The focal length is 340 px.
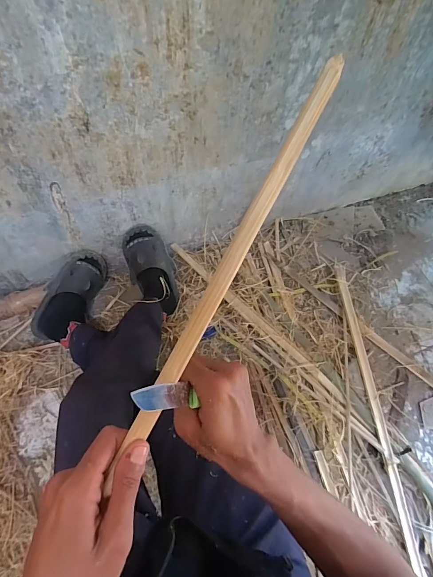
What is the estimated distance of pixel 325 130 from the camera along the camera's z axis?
1.000 meters

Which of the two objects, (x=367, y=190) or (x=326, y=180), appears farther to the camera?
(x=367, y=190)

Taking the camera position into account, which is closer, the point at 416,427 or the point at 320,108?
the point at 320,108

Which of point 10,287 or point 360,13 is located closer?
point 360,13

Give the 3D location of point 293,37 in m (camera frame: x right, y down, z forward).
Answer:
(0.169, -0.548, 0.733)

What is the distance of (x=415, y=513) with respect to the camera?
0.841 metres

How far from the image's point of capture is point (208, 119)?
2.684 ft

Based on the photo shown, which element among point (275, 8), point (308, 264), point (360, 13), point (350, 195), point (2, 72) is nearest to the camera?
point (2, 72)

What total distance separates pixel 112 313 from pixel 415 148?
4.125ft

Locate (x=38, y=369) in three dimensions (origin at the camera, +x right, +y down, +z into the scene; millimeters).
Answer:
(-512, 235, 966)

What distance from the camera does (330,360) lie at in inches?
39.22

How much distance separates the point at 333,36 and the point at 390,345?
852 millimetres

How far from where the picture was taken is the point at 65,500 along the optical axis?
0.775 feet

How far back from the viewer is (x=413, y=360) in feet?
3.443

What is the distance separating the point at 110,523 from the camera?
0.241 metres

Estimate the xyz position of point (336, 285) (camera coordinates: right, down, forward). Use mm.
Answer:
(414, -11, 1152)

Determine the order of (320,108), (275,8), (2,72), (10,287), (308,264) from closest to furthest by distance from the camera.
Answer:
(320,108), (2,72), (275,8), (10,287), (308,264)

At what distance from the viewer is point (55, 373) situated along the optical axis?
0.977 m

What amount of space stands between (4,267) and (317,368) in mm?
968

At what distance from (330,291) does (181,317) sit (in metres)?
0.521

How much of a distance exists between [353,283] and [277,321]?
333 millimetres

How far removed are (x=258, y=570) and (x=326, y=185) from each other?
46.37 inches

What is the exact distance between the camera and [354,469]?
0.870 meters
